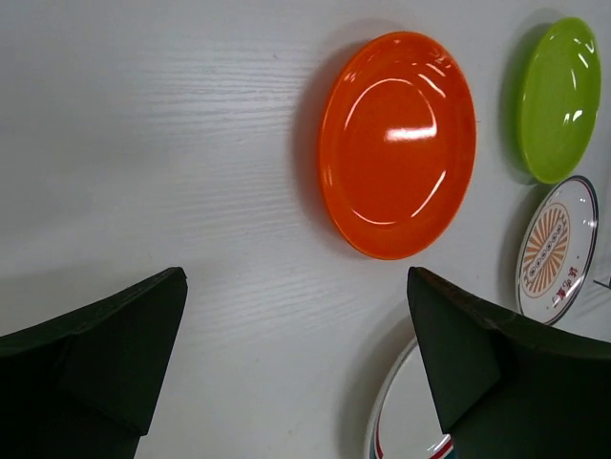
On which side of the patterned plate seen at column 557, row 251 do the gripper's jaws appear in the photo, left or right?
left
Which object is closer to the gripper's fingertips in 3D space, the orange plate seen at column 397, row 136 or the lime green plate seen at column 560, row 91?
the orange plate
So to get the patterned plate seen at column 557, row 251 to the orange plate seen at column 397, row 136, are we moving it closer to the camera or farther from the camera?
closer
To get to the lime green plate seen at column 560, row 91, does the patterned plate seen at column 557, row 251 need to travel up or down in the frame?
up
